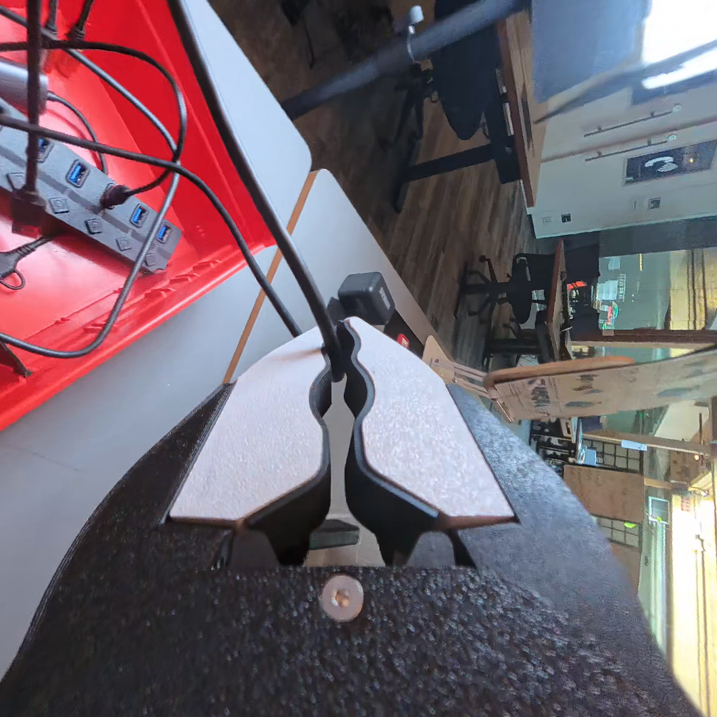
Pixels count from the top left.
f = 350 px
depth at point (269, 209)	0.095 meters.
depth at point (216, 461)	0.073 meters.
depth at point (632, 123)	4.000 meters.
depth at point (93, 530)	0.060 meters.
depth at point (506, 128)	1.536 meters.
